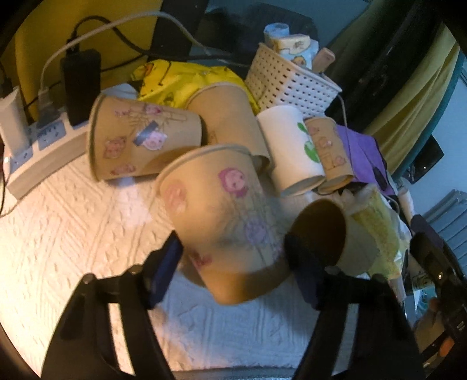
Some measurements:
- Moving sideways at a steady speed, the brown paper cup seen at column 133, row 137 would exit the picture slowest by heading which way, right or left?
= right
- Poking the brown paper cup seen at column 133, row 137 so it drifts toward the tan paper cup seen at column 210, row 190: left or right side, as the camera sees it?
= left
